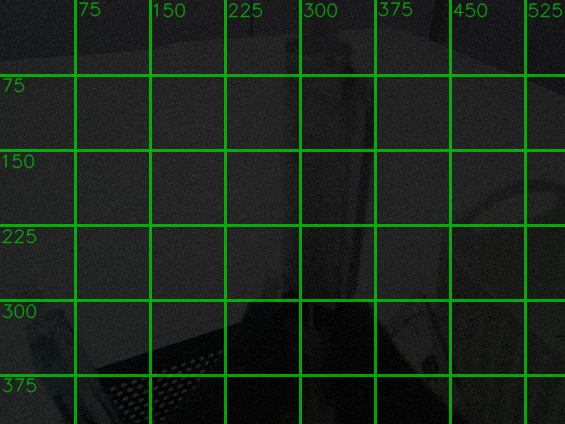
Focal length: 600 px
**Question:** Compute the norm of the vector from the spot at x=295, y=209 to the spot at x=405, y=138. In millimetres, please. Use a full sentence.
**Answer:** The vector from the spot at x=295, y=209 to the spot at x=405, y=138 has a length of 533 mm.

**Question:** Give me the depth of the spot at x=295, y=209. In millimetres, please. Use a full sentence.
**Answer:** In this image, the depth of the spot at x=295, y=209 is roughly 109 mm.

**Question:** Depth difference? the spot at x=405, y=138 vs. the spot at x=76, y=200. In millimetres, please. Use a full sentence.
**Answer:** Measured from the camera, the spot at x=405, y=138 sits behind the spot at x=76, y=200 by 147 mm.

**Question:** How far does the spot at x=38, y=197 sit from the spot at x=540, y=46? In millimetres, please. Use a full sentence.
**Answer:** The actual distance between the spot at x=540, y=46 and the spot at x=38, y=197 is close to 875 mm.

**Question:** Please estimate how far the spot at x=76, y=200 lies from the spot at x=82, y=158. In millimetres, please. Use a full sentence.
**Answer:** The 3D distance between the spot at x=76, y=200 and the spot at x=82, y=158 comes to 76 mm.

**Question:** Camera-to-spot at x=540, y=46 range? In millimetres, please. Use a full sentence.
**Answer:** The depth of the spot at x=540, y=46 is 1017 mm.

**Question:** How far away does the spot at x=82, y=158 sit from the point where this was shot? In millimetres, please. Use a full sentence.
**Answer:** In camera coordinates, the spot at x=82, y=158 has a depth of 538 mm.

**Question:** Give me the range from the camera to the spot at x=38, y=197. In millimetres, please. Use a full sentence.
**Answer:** The depth of the spot at x=38, y=197 is 477 mm.

